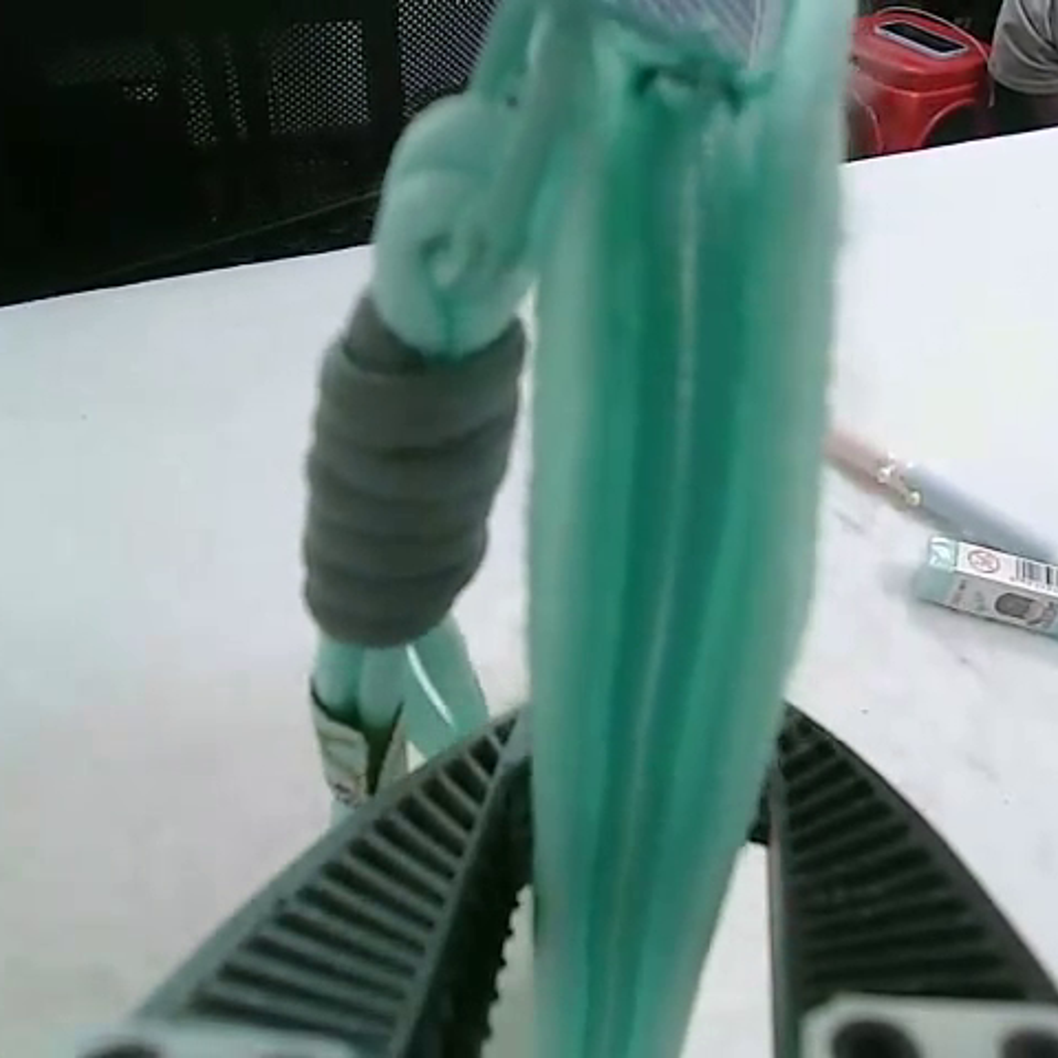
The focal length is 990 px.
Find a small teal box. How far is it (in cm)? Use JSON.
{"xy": [1017, 591], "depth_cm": 31.5}
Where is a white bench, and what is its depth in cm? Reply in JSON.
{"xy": [122, 554], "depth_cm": 31.6}
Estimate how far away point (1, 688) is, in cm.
28.1
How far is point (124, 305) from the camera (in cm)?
41.2
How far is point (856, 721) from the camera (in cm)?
28.6
